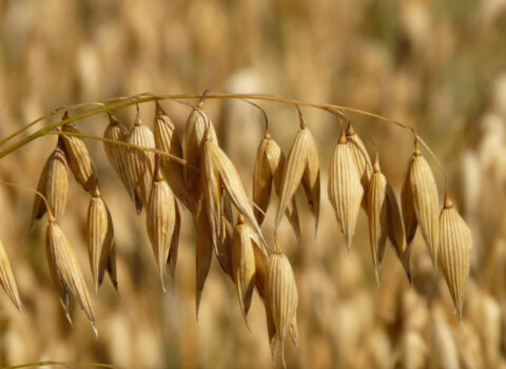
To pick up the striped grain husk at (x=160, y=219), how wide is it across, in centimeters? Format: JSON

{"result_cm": 0.5}

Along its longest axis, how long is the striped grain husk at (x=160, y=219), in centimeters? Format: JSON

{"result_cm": 2.4}

